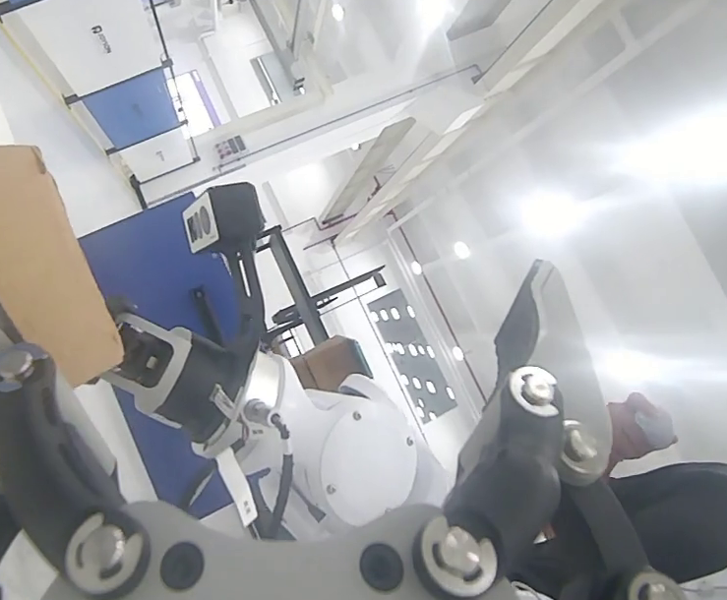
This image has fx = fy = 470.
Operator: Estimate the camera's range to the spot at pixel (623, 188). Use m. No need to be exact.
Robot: 5.11 m
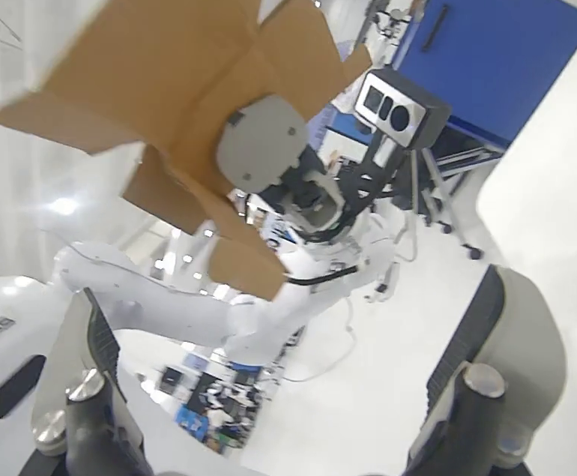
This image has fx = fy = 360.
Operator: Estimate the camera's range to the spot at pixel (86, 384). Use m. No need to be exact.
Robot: 0.07 m
